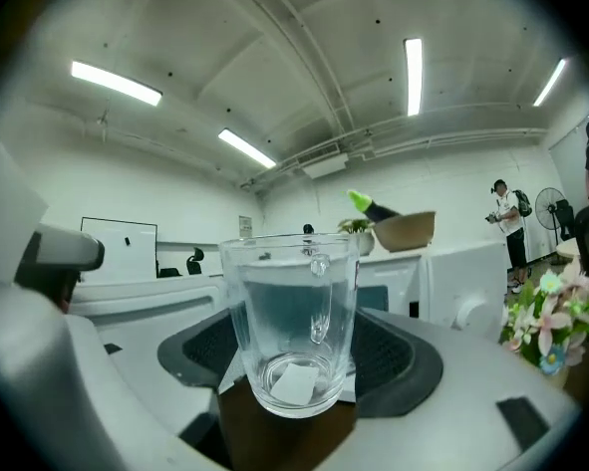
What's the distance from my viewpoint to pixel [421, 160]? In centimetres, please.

243.5 centimetres.

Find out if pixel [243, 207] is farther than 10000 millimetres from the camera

No.

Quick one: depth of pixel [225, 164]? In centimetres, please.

303.7 centimetres.

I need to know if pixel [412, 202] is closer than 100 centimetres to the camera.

No.

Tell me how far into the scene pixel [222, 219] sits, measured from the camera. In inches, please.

133.8 inches.

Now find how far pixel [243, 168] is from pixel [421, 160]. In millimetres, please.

4088 millimetres.

